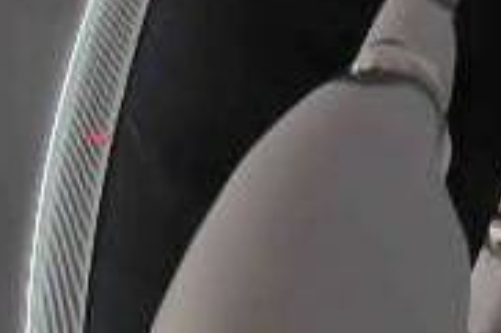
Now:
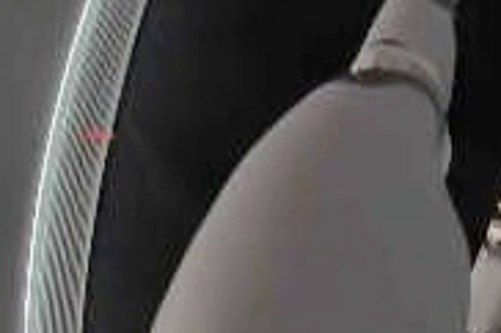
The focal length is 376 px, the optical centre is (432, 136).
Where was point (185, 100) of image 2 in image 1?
[187, 100]
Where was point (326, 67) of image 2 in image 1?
[326, 67]
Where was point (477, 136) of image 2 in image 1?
[478, 136]
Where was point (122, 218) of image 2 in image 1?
[123, 218]
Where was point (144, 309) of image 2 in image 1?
[145, 309]
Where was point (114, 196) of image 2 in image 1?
[115, 196]
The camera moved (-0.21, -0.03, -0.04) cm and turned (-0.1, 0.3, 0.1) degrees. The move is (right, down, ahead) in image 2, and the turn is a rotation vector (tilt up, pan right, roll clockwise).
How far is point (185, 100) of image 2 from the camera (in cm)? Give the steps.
In image 1: (187, 100)
Lens distortion: too large to triangulate
Depth by eye ≈ 89.0 cm
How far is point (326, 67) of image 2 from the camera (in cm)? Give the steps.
In image 1: (326, 67)
Lens distortion: too large to triangulate
Depth by eye ≈ 72.7 cm
